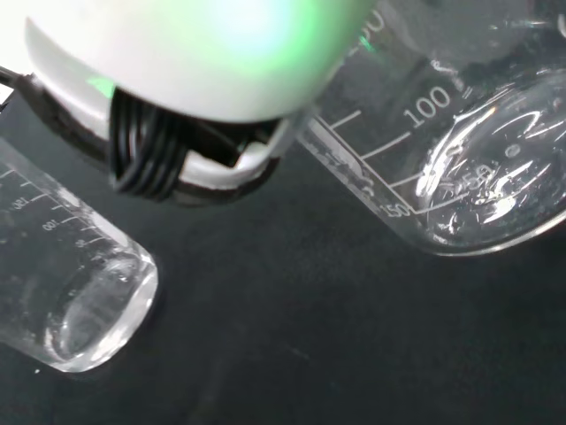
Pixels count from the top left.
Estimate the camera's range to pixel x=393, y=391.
I'd say 15.4cm.

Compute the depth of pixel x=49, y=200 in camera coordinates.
The camera is 21.6cm from pixel x=49, y=200.

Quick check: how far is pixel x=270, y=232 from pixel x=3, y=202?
I get 10.2cm.

